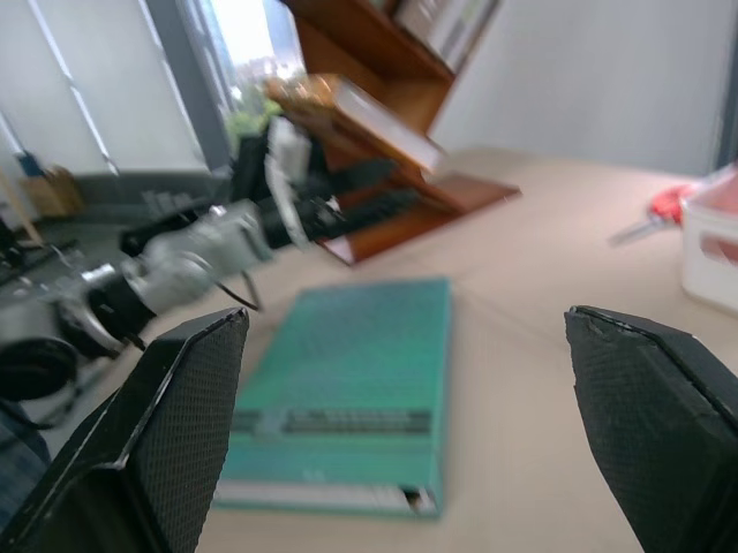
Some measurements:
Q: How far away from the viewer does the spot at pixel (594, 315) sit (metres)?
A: 0.091 m
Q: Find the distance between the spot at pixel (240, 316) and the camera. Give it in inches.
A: 4.0 in
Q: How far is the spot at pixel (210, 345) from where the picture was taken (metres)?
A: 0.082 m
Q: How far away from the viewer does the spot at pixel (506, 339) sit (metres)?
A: 0.388 m
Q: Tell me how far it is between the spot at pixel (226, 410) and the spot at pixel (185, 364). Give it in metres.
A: 0.019 m
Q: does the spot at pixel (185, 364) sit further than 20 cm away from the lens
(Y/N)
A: N
